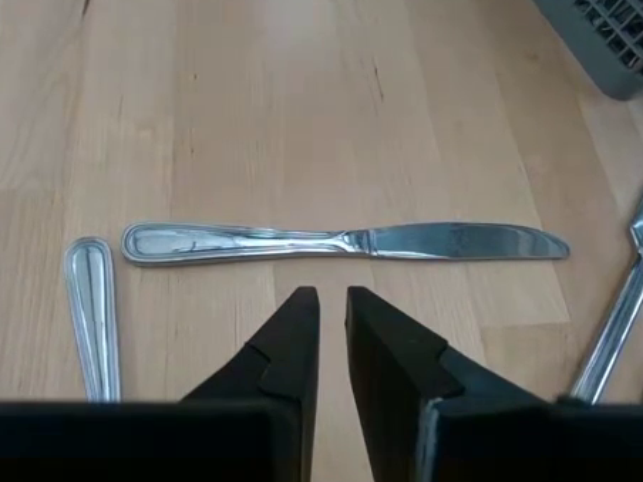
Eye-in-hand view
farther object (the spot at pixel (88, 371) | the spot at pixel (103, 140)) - The spot at pixel (103, 140)
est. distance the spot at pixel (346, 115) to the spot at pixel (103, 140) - 13 centimeters
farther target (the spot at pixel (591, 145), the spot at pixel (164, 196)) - The spot at pixel (591, 145)
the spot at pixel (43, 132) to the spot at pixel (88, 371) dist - 12 centimeters
